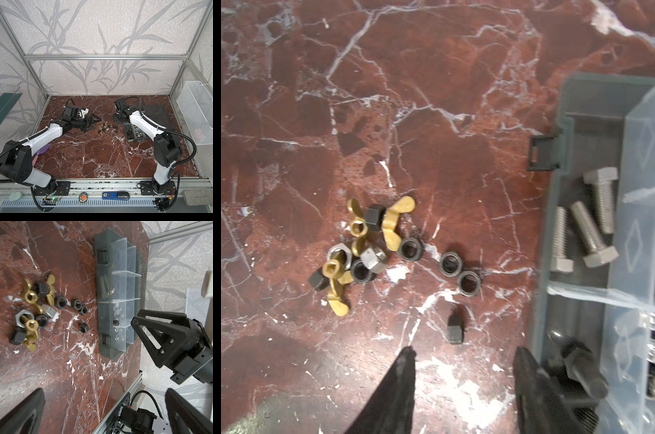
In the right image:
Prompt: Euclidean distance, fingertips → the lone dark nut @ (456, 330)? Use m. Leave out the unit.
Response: 0.112

